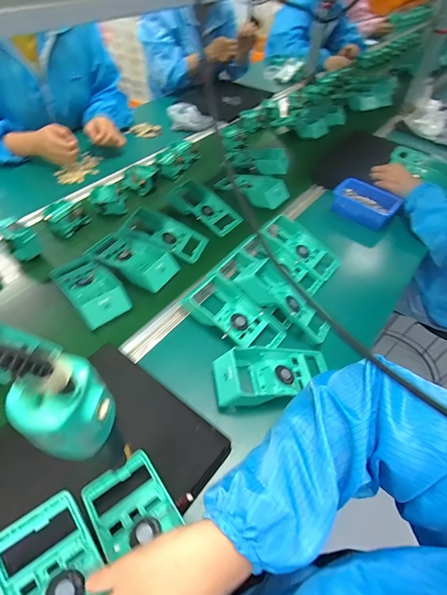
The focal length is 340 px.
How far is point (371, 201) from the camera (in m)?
0.837
